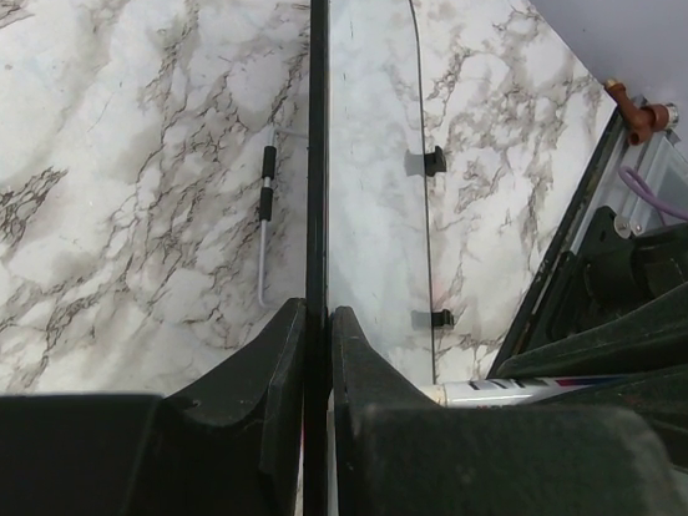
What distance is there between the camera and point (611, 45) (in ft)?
2.128

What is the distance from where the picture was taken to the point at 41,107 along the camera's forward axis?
33.6cm

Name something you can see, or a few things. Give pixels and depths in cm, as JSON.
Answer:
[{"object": "thin metal rod", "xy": [262, 254], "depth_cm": 38.5}]

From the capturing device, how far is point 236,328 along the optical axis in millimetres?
365

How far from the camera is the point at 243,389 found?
83 millimetres

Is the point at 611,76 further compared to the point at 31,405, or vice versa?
the point at 611,76

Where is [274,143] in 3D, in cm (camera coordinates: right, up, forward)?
(-5.9, 9.7, 41.3)

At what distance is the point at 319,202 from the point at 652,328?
4.07 inches

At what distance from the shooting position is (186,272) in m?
0.357

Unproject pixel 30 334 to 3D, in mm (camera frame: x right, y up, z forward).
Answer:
(-199, -49, 305)

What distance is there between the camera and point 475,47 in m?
0.557

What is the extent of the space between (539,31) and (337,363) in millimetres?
656

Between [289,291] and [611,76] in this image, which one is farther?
[611,76]

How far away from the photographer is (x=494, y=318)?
482mm

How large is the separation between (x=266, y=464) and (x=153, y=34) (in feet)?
1.316

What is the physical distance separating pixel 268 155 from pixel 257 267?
95mm

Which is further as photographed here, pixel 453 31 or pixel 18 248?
pixel 453 31

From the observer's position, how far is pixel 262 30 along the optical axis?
1.420 feet
